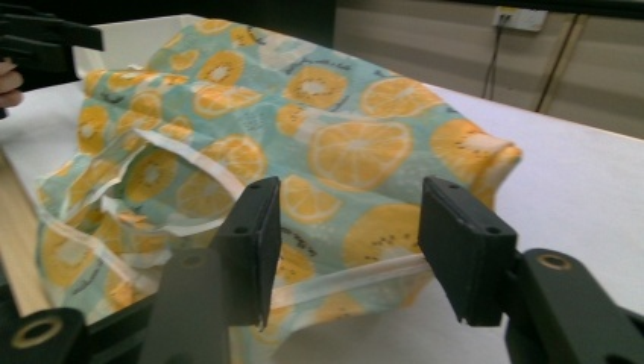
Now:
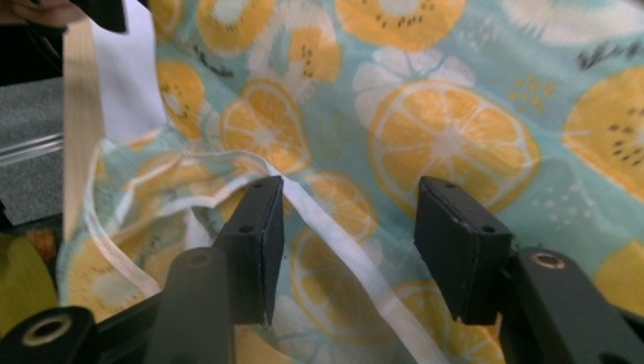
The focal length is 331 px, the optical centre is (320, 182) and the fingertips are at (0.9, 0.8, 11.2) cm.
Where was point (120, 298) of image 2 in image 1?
[77, 257]
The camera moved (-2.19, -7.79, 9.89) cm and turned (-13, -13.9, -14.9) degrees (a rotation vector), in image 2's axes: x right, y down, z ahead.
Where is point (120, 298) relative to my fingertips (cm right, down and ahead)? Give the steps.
In image 1: (77, 257)
Lens distortion: small
Without the rotation = (77, 257) rotated by (13, 13.9, 14.9) degrees = (184, 130)
Parallax in y = 130 − 298 = -168 px
Pixels from centre = 130 − 182 = -52 px
Depth = (focal length × move down − pixels from centre × move ahead) ÷ parallax = (331 × (-7.79) − (-52) × 9.89) ÷ (-168) = (-2578.49 − (-514.28)) ÷ (-168) = -2064.21 ÷ (-168) = 12.3 cm
Right of the camera = (x − centre x) × depth ÷ focal length = (120 − 320) × 12.3 ÷ 331 = -7.4 cm
Down from the camera = (y − centre y) × depth ÷ focal length = (298 − 182) × 12.3 ÷ 331 = 4.3 cm
Offset = (right, down, depth) − fingertips = (-7.4, 4.3, 12.3) − (0.9, 0.8, 11.2) = (-8.3, 3.5, 1.1) cm
Would the fingertips close on that exact spot? no
